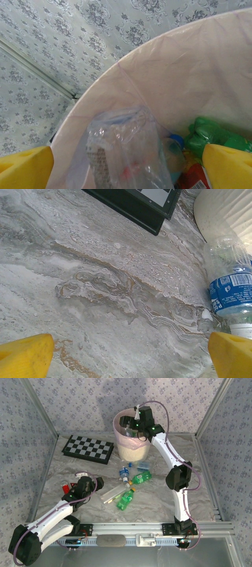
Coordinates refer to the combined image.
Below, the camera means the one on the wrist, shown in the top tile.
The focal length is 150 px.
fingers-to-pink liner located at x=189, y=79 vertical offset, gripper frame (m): up: 0.007
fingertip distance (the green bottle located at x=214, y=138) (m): 0.197
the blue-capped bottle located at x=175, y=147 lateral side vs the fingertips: right
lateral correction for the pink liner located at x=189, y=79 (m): right: 0.079
